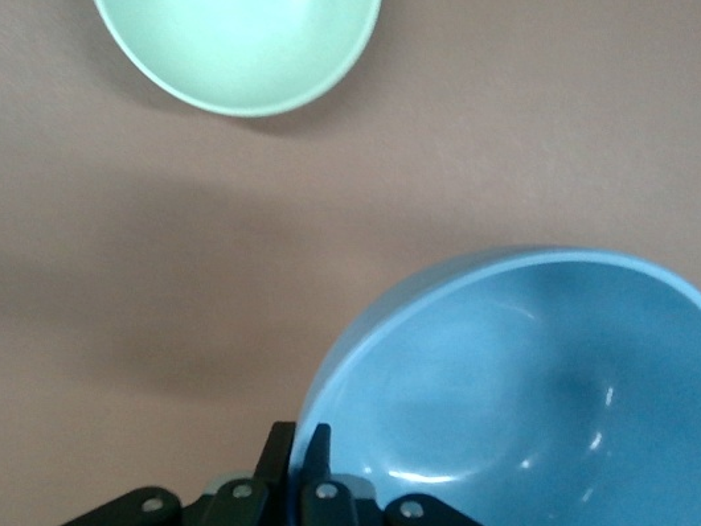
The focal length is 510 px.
### Need depth of the paler mint bowl at pixel (234, 20) from the camera.
1) 5 in
2) 11 in
3) 3 in
2)

### Tell me the distance from the viewpoint to the blue bowl at pixel (538, 403).
1) 19 in
2) 7 in
3) 12 in
2)

### What depth does the camera see the point at (408, 422) at?
1) 2 in
2) 16 in
3) 7 in
4) 3 in
3)

